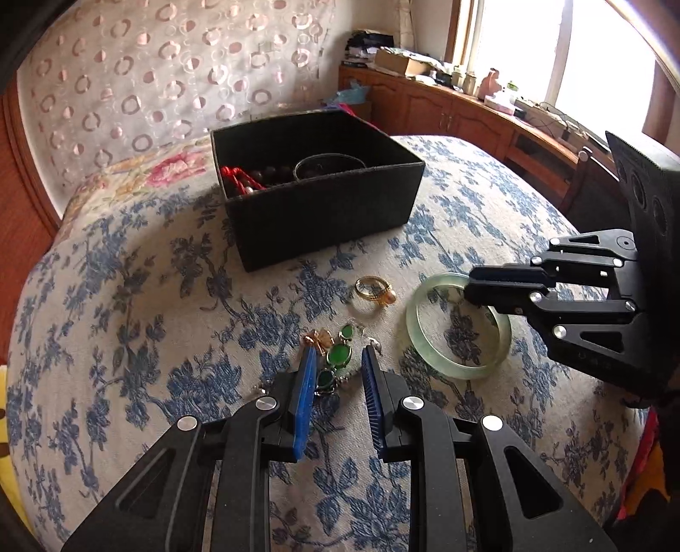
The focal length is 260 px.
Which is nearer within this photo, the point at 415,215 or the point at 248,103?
the point at 415,215

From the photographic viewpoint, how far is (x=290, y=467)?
0.10 m

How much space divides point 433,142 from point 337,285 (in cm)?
30.4

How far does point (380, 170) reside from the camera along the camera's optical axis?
0.462 feet

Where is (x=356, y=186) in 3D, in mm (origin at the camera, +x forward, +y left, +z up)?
(143, -10, 59)

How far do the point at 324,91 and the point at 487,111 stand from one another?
53.40 inches

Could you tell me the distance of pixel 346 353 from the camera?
12.9cm

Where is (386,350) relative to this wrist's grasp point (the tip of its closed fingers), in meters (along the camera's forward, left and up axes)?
(0.006, -0.025, 0.002)

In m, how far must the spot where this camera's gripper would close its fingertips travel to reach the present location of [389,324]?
0.04

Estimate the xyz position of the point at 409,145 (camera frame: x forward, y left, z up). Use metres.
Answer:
(0.303, -0.093, 0.193)

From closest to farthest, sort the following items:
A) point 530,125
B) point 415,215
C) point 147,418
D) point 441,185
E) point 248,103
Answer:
point 147,418 → point 415,215 → point 441,185 → point 530,125 → point 248,103

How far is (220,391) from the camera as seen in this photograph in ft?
0.38

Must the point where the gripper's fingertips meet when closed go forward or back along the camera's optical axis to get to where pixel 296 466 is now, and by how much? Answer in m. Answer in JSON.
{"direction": "back", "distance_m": 0.032}

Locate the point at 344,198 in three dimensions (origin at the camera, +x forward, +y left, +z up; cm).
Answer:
(14.7, -0.3, 5.3)

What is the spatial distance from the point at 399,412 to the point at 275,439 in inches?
1.52

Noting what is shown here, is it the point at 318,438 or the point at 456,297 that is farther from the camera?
the point at 456,297

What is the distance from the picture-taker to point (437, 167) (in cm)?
27.1

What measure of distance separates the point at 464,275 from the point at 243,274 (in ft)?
0.49

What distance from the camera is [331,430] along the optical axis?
0.11 m

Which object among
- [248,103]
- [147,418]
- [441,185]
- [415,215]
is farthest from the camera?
[248,103]

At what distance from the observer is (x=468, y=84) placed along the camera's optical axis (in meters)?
1.10

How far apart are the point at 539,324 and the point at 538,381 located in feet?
0.16

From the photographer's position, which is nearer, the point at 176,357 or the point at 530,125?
the point at 176,357

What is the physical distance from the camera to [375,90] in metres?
1.44

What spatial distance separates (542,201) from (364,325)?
328 millimetres

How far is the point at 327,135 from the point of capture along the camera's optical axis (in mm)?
223

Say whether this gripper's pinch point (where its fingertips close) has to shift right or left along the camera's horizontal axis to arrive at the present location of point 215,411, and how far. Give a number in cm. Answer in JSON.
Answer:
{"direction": "left", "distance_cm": 6.1}
